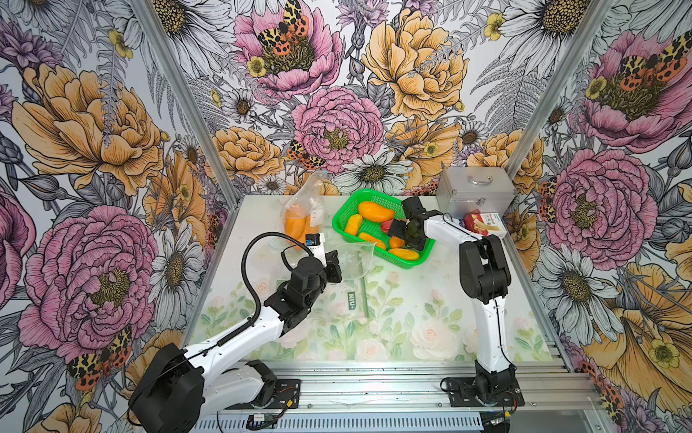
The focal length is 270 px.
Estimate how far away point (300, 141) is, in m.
1.053
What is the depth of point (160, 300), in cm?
80.3
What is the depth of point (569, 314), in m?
0.855
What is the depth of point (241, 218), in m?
1.191
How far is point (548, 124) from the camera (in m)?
0.948
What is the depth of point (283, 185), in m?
1.221
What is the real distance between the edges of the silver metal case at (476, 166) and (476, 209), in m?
0.190
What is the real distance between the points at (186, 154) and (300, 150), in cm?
39.2
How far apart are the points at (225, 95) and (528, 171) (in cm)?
113.0
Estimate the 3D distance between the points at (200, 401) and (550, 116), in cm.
122.4
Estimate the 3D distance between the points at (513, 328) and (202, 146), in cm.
126.0
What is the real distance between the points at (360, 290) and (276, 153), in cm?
62.6
